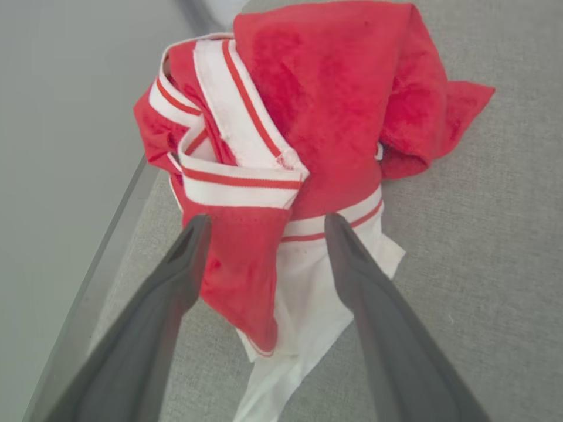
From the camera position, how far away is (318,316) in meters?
0.155

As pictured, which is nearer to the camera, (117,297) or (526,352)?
(526,352)

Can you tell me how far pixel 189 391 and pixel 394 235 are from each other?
0.517 feet

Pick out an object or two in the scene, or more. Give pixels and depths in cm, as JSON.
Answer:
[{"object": "garment", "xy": [326, 105], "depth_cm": 12.7}]

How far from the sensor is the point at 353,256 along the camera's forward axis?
0.081 m

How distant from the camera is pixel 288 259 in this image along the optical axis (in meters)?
0.149

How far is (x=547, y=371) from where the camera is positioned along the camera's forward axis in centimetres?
13.7

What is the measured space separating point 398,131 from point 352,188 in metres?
0.043

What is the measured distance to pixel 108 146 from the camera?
0.467 m

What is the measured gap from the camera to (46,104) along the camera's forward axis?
357 millimetres

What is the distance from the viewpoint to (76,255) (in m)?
0.477

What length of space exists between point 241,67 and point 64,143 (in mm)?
404

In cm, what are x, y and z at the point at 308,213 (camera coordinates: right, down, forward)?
(1.3, 0.1, 13.7)

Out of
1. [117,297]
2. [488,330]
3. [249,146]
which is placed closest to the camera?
[249,146]

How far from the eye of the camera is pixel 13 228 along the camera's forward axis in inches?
14.64

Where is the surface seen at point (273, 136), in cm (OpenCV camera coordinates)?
(-0.4, -3.3, 12.3)

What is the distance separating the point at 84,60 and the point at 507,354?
0.549m

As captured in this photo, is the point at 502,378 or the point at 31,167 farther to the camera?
the point at 31,167
